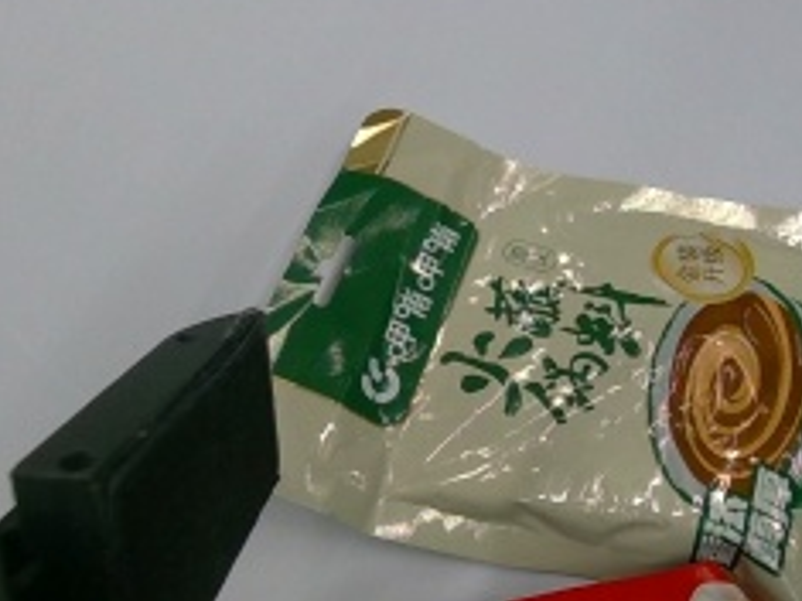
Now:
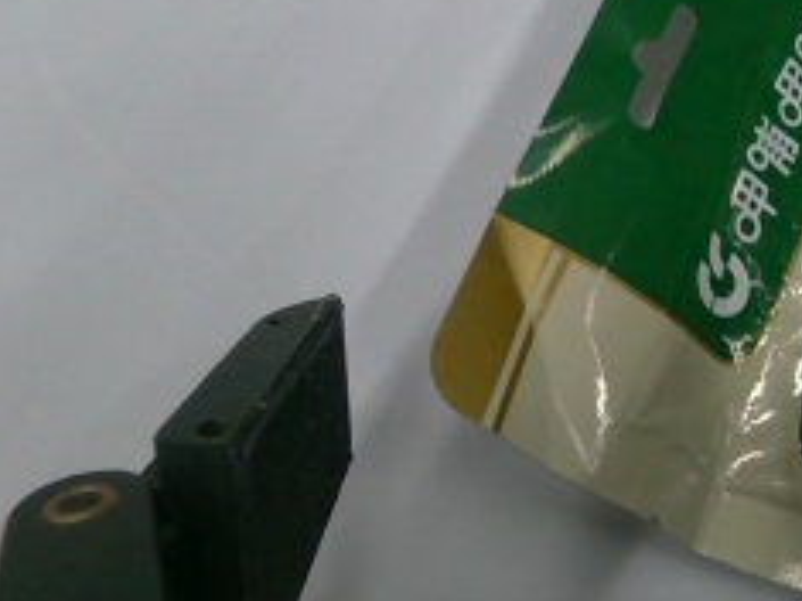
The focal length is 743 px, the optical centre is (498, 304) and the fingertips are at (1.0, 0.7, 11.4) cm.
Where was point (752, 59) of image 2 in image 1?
[394, 258]
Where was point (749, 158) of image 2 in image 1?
[396, 312]
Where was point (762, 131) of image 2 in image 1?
[405, 296]
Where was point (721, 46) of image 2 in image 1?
[373, 254]
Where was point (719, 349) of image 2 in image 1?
[377, 421]
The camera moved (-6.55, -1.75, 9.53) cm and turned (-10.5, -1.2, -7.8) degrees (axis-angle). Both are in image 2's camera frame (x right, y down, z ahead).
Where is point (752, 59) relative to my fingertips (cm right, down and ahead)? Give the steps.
Match in image 1: (394, 258)
Lens distortion: small
With the camera's turn undone = (394, 258) rotated by (10.5, 1.2, 7.8) degrees = (424, 106)
Disparity in x = 424 - 752 = -328 px
Pixels from centre = 424 - 498 = -74 px
Depth = (focal length * move right - pixels from centre * move ahead) / disparity = (743 * (-6.55) - (-74) * 9.53) / (-328) = (-4866.65 - (-705.22)) / (-328) = -4161.43 / (-328) = 12.7 cm
Right of the camera = (x - centre x) * depth / focal length = (752 - 498) * 12.7 / 743 = 4.3 cm
Down from the camera = (y - centre y) * depth / focal length = (59 - 304) * 12.7 / 743 = -4.2 cm
Offset = (right, down, depth) - fingertips = (4.3, -4.2, 12.7) - (1.0, 0.7, 11.4) = (3.3, -4.9, 1.3) cm
Would the fingertips close on that exact spot? no
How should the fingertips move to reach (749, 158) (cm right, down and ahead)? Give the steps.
Match in image 1: (396, 312)
Lens distortion: small
With the camera's turn undone = (396, 312) rotated by (10.5, 1.2, 7.8) degrees = (419, 162)
Disparity in x = 419 - 749 = -330 px
Pixels from centre = 419 - 498 = -79 px
Depth = (focal length * move right - pixels from centre * move ahead) / disparity = (743 * (-6.55) - (-79) * 9.53) / (-330) = (-4866.65 - (-752.87)) / (-330) = -4113.78 / (-330) = 12.5 cm
Right of the camera = (x - centre x) * depth / focal length = (749 - 498) * 12.5 / 743 = 4.2 cm
Down from the camera = (y - centre y) * depth / focal length = (158 - 304) * 12.5 / 743 = -2.5 cm
Offset = (right, down, depth) - fingertips = (4.2, -2.5, 12.5) - (1.0, 0.7, 11.4) = (3.2, -3.2, 1.1) cm
Would the fingertips close on that exact spot? no
